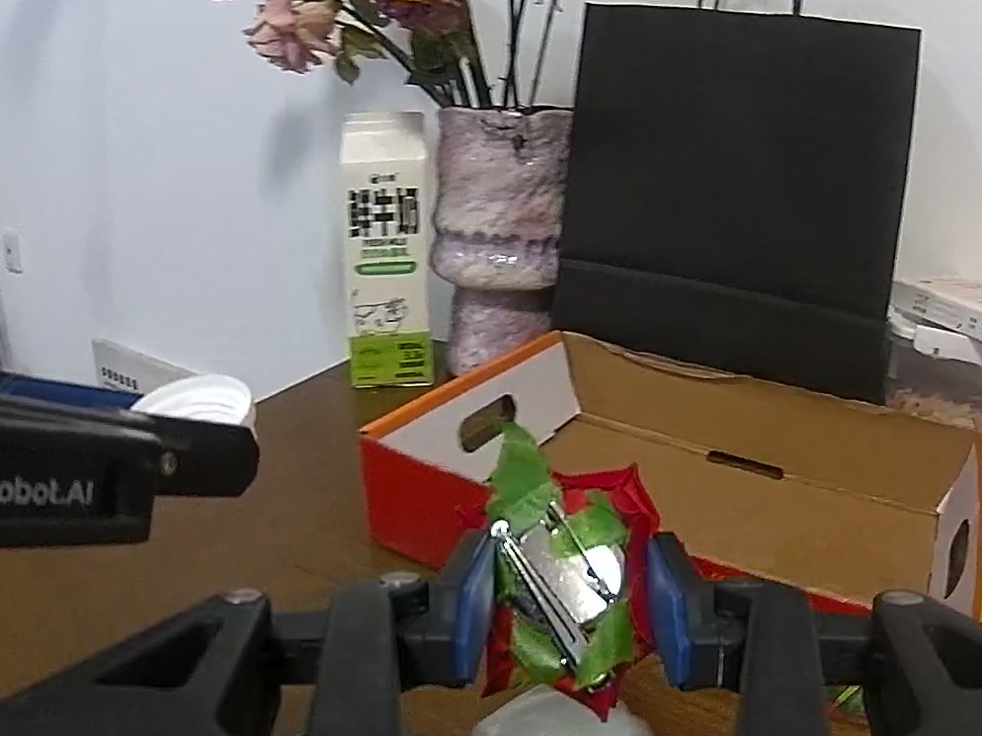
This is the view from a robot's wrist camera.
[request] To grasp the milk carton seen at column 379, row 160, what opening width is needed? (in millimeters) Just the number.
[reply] 70
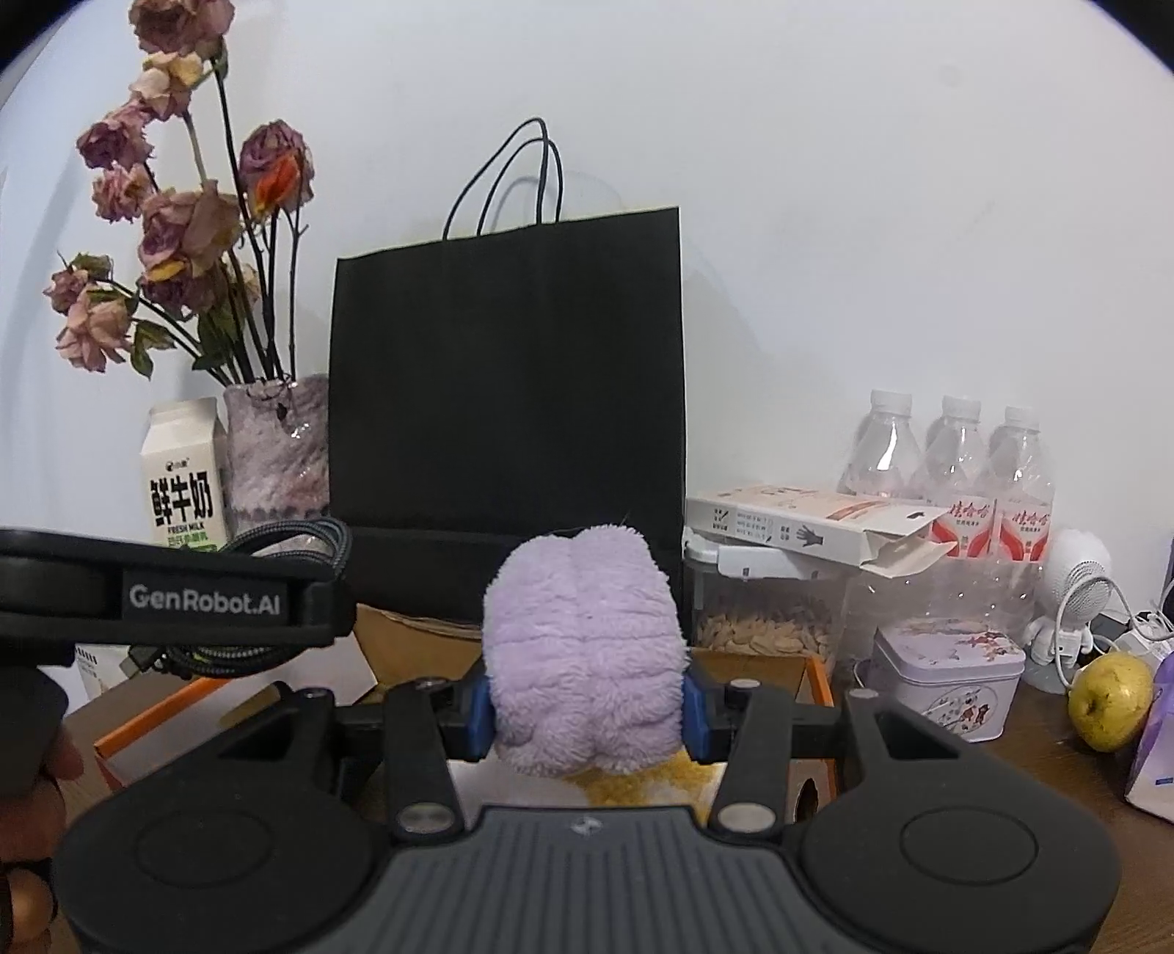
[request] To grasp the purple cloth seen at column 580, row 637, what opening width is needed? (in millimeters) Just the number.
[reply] 45
